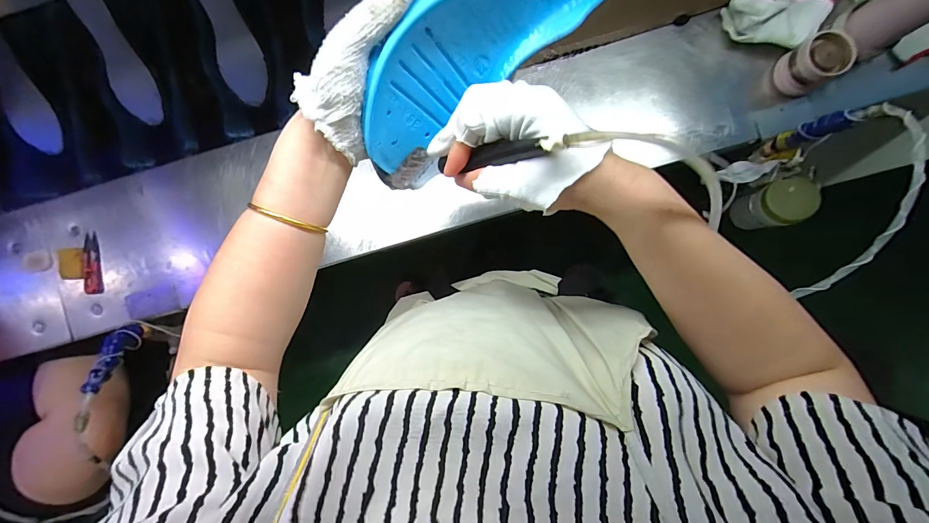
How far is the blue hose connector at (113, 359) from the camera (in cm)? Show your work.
Opposite edges: (141, 325), (81, 391)
Real span ≈ 13.1 cm
Span in pixels = √((141 - 81)² + (391 - 325)²) = 89 px
Focal length ≈ 400 px
Distance = focal length · real span / span in pixels = 400 · 13.1 / 89 = 58.9 cm
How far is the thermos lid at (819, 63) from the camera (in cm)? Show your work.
Opposite edges: (772, 84), (854, 41)
Real span ≈ 13.5 cm
Span in pixels = √((854 - 772)² + (84 - 41)²) = 93 px
Distance = focal length · real span / span in pixels = 400 · 13.5 / 93 = 58.1 cm
